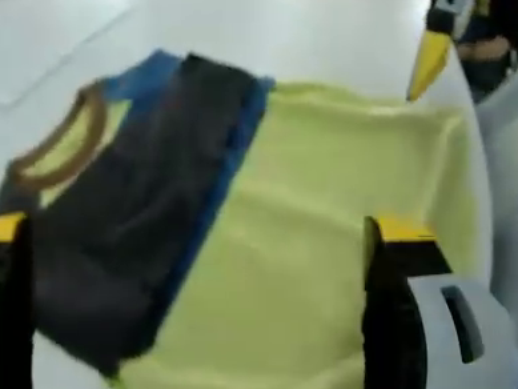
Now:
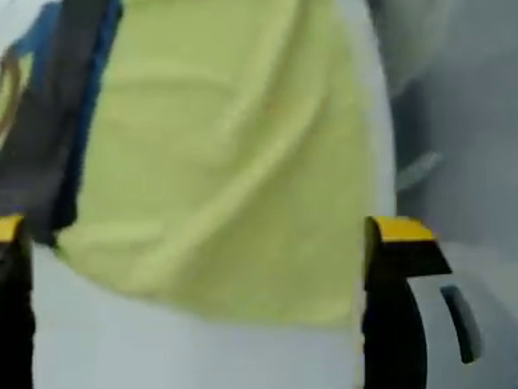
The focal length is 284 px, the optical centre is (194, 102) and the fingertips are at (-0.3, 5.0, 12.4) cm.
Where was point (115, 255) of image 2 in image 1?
out of view
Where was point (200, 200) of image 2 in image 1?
[319, 366]
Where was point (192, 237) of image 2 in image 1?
out of view
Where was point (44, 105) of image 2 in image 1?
[135, 184]
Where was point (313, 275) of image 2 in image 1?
out of view
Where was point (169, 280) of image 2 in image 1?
out of view
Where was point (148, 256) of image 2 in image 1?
out of view
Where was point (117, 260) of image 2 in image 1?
out of view
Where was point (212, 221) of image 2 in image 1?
out of view
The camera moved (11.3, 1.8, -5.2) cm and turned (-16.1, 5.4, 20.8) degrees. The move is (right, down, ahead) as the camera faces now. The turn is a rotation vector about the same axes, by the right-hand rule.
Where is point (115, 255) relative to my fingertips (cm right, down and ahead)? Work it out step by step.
Match in image 1: out of view, so can't triangulate
Depth ≈ 19.2 cm
Right of the camera ≈ -6.2 cm
Down from the camera ≈ 11.9 cm
Offset = (right, down, depth) − fingertips = (-6.2, 11.9, 19.2) − (-0.3, 5.0, 12.4) = (-5.9, 6.9, 6.8) cm
Between the fingers? no
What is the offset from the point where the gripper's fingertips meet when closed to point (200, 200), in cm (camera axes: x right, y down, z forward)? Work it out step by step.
Match in image 1: (319, 366)
Lens distortion: too large to triangulate
Depth ≈ 20.1 cm
Right of the camera ≈ 0.4 cm
Down from the camera ≈ 7.3 cm
Offset = (right, down, depth) − fingertips = (0.4, 7.3, 20.1) − (-0.3, 5.0, 12.4) = (0.7, 2.3, 7.7) cm
Between the fingers? no
